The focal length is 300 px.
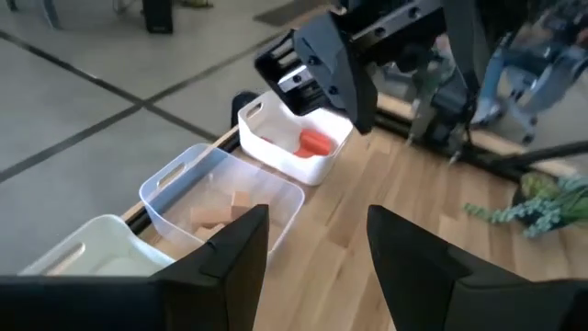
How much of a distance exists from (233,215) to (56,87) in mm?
2528

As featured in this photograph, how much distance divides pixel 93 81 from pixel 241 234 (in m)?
2.850

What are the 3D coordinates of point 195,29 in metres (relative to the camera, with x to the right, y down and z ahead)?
(-1.181, -1.625, 3.469)

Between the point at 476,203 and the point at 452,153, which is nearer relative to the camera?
the point at 476,203

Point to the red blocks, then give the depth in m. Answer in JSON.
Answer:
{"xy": [313, 142], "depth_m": 0.610}

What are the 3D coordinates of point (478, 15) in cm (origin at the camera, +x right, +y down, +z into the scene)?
(8.1, -6.8, 13.1)

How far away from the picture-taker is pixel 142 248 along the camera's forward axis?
36.9 centimetres

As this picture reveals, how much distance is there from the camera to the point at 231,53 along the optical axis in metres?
3.161

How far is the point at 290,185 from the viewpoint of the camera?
55.4cm

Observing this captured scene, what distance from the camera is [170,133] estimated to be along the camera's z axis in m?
2.014

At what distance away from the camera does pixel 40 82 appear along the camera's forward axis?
2.210 meters

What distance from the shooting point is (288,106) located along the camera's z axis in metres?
0.222

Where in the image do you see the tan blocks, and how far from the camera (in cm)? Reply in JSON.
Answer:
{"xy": [220, 212], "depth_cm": 45.8}

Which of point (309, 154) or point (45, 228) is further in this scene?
point (45, 228)

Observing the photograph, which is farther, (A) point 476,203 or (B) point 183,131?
(B) point 183,131

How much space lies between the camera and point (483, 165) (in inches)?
27.27

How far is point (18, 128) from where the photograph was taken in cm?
181.4

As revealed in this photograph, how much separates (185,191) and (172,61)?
2.753 m

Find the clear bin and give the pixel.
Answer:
(170, 185)

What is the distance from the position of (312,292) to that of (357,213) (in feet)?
0.572
